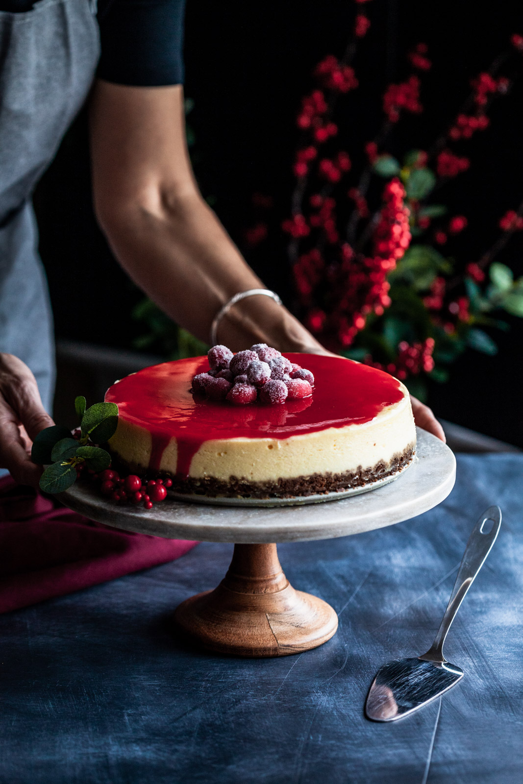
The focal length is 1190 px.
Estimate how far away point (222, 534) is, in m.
0.81
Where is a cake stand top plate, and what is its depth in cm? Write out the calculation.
Position in the image: (284, 519)
Edges: (64, 503), (453, 484)
Apparent size = √((453 - 64)² + (503 - 484)²) = 389 px
True size ≈ 27.7 cm
Depth = focal length × true size / apparent size = 1190 × 27.7 / 389 = 84.7 cm
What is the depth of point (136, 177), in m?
1.26
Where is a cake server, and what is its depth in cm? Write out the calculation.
Position in the image: (431, 665)
Edges: (389, 720), (500, 509)
Apparent size = √((500 - 389)² + (720 - 509)²) = 238 px
True size ≈ 17.4 cm
Depth = focal length × true size / apparent size = 1190 × 17.4 / 238 = 87.0 cm
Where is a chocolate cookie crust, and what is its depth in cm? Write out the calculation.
Position in the image: (295, 484)
Edges: (176, 491), (411, 460)
Apparent size = √((411 - 176)² + (491 - 460)²) = 237 px
True size ≈ 17.6 cm
Depth = focal length × true size / apparent size = 1190 × 17.6 / 237 = 88.4 cm
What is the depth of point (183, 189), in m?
1.26
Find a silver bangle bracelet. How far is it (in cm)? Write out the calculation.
Position in the image: (234, 303)
Edges: (211, 326), (267, 288)
Apparent size = √((267 - 211)² + (326 - 288)²) = 68 px
True size ≈ 6.6 cm
Depth = focal length × true size / apparent size = 1190 × 6.6 / 68 = 115.5 cm
